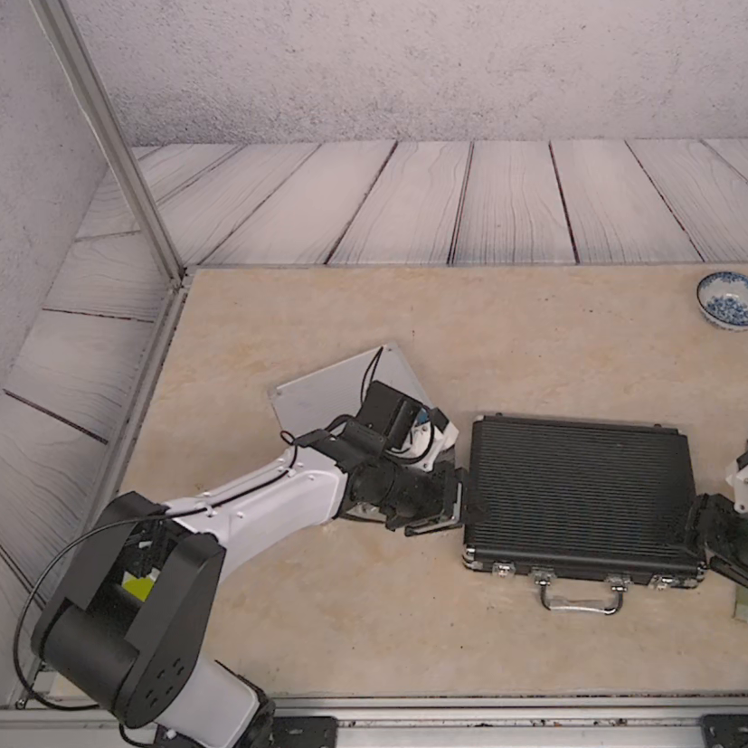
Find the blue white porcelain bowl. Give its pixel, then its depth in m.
(736, 302), 1.157 m
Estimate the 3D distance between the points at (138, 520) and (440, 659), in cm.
48.0
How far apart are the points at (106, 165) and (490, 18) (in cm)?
62.7
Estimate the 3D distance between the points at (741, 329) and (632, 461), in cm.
33.5
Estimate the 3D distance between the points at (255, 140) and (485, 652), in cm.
81.0
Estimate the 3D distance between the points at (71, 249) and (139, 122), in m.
0.225
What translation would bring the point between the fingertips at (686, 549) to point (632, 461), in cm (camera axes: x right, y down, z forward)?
-4.1, -8.7, 9.3
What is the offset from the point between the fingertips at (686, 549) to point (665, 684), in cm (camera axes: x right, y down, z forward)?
-3.5, 14.6, -3.4
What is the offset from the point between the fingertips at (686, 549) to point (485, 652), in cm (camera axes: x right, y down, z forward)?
-24.4, 12.1, -0.8
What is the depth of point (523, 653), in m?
0.822
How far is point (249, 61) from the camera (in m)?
0.973
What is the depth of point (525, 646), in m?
0.826
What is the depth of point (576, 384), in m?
1.075
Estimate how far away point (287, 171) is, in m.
1.118
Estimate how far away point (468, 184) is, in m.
1.135
